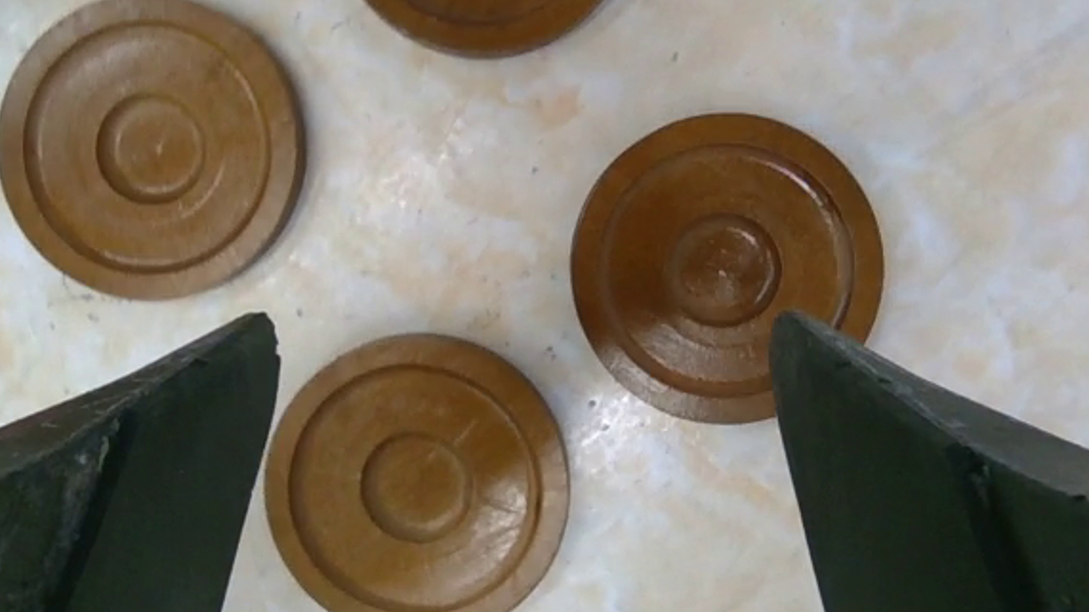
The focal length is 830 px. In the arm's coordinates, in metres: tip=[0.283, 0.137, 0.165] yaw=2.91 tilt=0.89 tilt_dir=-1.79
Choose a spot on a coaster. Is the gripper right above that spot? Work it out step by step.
Coaster: pixel (725, 237)
Where the gripper would land: (531, 278)
Gap right in the picture ≈ 0.068 m
Gap up in the picture ≈ 0.015 m
Picture right, in the arm's axes = (cos(yaw), sin(yaw)) = (cos(2.91), sin(2.91)) = (-0.973, 0.230)
Picture up, in the arm's axes = (-sin(yaw), cos(yaw)) = (-0.230, -0.973)
Move = gap right × picture right + gap up × picture up = 0.068 × (-0.973, 0.230) + 0.015 × (-0.230, -0.973) = (-0.070, 0.001) m
Goal = tip + move = (0.283, 0.137) + (-0.070, 0.001) = (0.213, 0.138) m
Length of the move = √((-0.070)² + 0.001²) = 0.070 m
Lined up (within 0.02 m)? 0.070 ≥ 0.02, so no
